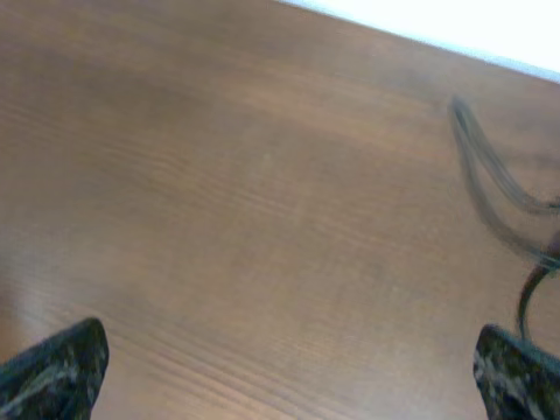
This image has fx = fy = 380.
Depth reading at the surface at (243, 56)? Report lengths in mm. 420
Distance of the surface at (546, 256) from the lens? Report lengths in mm. 354
What's farther from the viewpoint: the surface at (382, 403) or the surface at (417, 85)? surface at (417, 85)
Along the viewing direction, how far away is the surface at (12, 351)? Report lengths in mm. 363
How far off is the surface at (182, 19) from whoever took this picture? Report lengths in mm. 435
Give me the range from the camera to the surface at (212, 224). Report lengths in mm. 379
What's the spatial distance between the surface at (243, 56) and the surface at (417, 85)? Report lengths in mm. 193
Can you measure the surface at (182, 19) to the surface at (212, 224)? Report lengths in mm. 244
